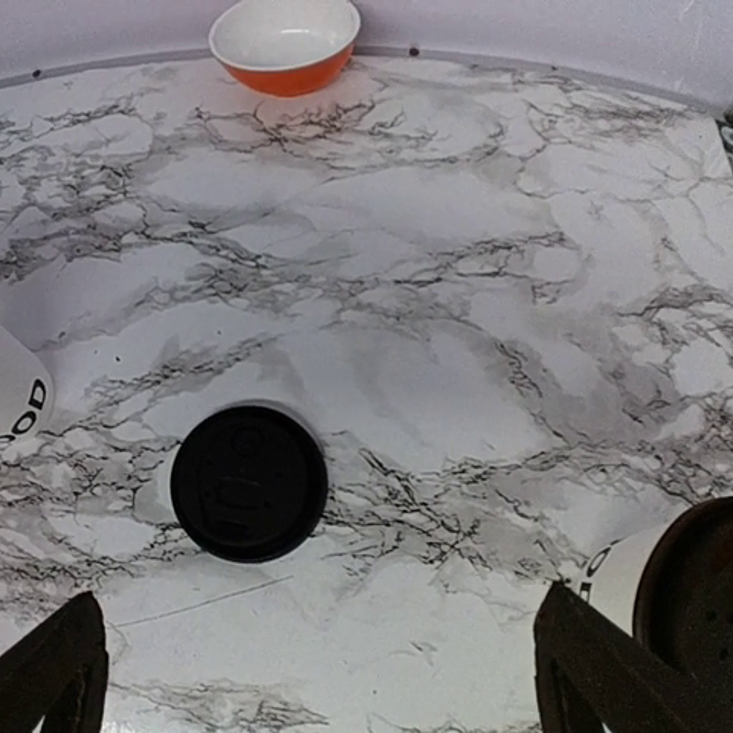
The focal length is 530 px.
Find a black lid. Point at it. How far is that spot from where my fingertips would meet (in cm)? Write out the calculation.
Where the fingertips would meet: at (321, 629), depth: about 9.4 cm
Black lid: at (248, 472), depth: about 27.7 cm
Ahead = object depth - fingertip depth = 27.7 - 9.4 = 18.3 cm
Right of the fingertips: about -3.7 cm
Down from the fingertips: about 0.7 cm
Total distance = sqrt(ahead^2 + right^2 + down^2) = sqrt(18.3^2 + (-3.7)^2 + 0.7^2) = 18.7 cm
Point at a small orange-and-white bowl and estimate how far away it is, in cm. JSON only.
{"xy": [283, 46], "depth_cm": 38.5}
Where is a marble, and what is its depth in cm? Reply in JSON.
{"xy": [489, 274], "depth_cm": 32.2}
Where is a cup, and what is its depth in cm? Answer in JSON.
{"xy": [710, 587], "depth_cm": 14.0}
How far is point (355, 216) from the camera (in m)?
0.35
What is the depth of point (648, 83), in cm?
38.5
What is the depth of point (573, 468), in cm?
27.6
